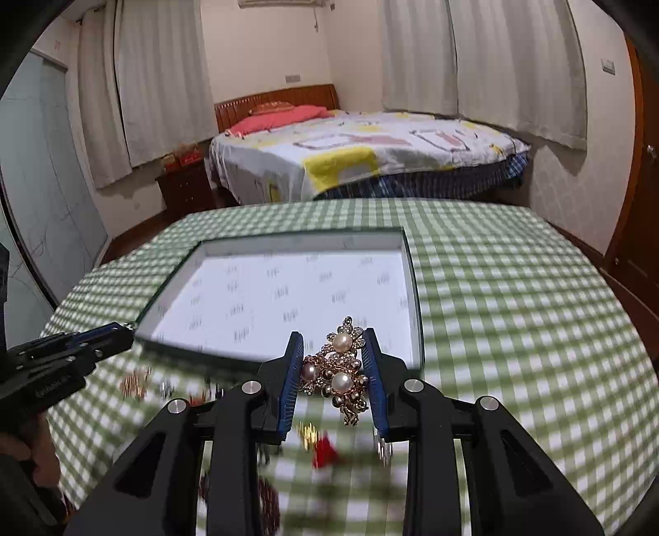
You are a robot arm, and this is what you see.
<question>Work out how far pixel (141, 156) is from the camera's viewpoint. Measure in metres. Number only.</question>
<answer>1.61</answer>
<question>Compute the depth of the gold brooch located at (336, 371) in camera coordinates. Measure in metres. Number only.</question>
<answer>0.12</answer>
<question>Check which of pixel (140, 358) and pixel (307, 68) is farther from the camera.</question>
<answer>pixel (307, 68)</answer>
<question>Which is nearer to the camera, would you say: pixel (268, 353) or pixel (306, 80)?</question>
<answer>pixel (268, 353)</answer>
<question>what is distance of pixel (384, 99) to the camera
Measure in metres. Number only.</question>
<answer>1.81</answer>
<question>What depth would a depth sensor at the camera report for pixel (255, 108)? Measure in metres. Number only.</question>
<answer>1.92</answer>
